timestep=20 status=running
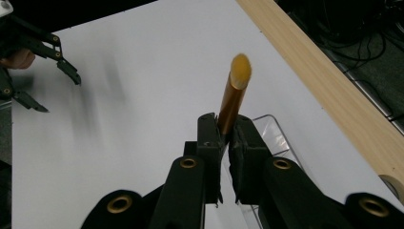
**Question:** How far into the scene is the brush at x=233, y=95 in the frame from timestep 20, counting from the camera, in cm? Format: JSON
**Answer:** {"answer_cm": 7.7}

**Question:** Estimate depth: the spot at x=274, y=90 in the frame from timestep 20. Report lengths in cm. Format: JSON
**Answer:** {"answer_cm": 37.1}

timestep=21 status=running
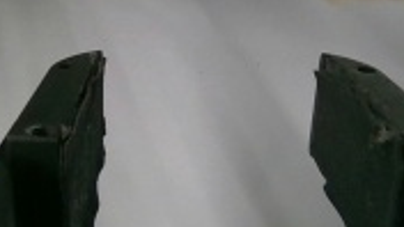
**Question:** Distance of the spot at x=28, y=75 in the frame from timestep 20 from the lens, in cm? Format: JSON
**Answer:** {"answer_cm": 40.5}

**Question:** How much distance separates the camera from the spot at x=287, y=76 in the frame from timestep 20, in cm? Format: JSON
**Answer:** {"answer_cm": 38.3}

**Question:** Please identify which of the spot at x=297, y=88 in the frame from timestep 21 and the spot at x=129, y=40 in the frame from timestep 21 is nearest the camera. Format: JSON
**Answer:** {"answer": "spot at x=297, y=88 in the frame from timestep 21"}

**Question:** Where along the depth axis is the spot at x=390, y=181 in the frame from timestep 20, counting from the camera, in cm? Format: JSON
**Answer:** {"answer_cm": 32.5}

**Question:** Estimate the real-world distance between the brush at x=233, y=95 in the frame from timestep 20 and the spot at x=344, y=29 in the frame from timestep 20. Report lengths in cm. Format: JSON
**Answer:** {"answer_cm": 158.0}

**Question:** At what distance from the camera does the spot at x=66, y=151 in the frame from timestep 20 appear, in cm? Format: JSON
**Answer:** {"answer_cm": 33.5}

